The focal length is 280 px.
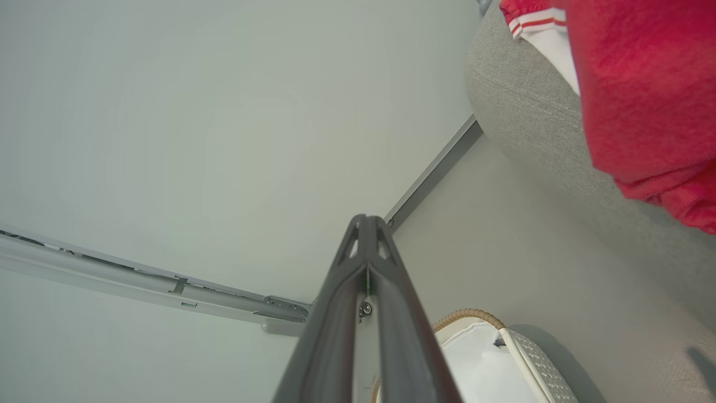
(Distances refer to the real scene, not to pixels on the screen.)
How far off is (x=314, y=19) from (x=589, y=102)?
494 mm

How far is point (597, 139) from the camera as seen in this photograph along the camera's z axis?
0.428ft

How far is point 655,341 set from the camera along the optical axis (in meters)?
0.317

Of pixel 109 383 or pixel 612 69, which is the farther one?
pixel 109 383

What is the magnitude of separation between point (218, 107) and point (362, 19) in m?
0.325

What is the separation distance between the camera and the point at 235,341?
27.22 inches

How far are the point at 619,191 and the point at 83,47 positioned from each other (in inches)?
28.83

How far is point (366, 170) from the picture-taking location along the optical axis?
0.684 m

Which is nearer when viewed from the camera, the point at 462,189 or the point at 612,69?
the point at 612,69

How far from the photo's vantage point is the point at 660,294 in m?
0.330

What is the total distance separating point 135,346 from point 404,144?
2.433ft

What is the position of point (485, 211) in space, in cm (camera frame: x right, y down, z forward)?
(28.2, 2.2, 60.4)

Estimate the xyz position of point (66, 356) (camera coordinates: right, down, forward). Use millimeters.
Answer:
(-555, 295, 487)

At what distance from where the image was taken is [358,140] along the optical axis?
2.078ft

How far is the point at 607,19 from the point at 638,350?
0.430 metres

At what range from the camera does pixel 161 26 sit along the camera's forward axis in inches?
17.61

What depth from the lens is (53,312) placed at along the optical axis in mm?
522

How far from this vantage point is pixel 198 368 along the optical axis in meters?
0.601

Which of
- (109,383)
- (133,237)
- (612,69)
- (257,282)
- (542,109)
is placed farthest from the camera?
(257,282)

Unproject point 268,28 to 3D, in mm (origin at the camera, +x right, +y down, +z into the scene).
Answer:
(-159, -309, 482)

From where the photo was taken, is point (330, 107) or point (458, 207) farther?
point (458, 207)

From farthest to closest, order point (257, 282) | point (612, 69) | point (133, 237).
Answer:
point (257, 282)
point (133, 237)
point (612, 69)

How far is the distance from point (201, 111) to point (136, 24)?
167mm
